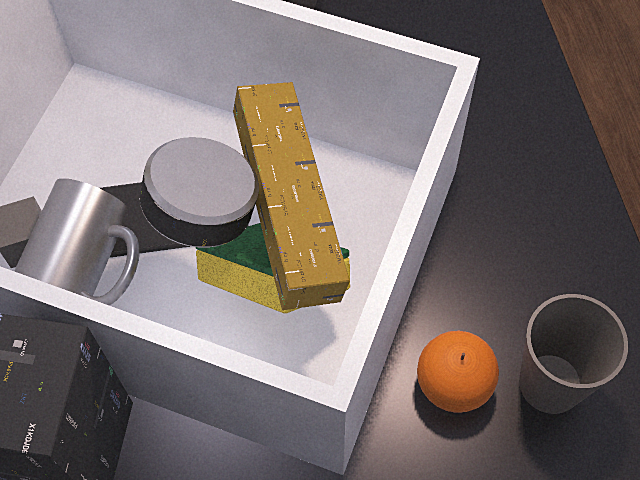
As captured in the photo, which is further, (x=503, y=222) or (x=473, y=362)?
(x=503, y=222)

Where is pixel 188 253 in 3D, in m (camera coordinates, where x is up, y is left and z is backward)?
(-0.012, 0.116, -0.875)

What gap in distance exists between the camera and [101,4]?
86.4 centimetres

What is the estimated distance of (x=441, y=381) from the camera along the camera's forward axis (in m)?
0.77

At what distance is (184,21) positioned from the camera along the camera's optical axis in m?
0.84

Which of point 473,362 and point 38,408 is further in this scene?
point 473,362

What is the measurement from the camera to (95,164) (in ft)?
3.01

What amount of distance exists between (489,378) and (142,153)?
38.4 cm

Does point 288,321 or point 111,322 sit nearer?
point 111,322

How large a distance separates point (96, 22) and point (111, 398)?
1.149 feet

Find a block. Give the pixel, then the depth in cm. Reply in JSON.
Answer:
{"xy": [17, 228], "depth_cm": 84.3}

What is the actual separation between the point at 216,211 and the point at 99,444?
196 mm

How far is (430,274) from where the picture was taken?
866 mm

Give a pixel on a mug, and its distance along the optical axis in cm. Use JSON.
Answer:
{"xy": [79, 241], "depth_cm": 79.5}

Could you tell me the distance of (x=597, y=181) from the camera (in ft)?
2.98

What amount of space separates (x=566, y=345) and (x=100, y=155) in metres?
0.45

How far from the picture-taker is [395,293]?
27.98 inches

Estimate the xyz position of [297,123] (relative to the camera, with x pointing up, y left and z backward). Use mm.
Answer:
(90, 17, -763)

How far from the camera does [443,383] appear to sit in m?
0.77
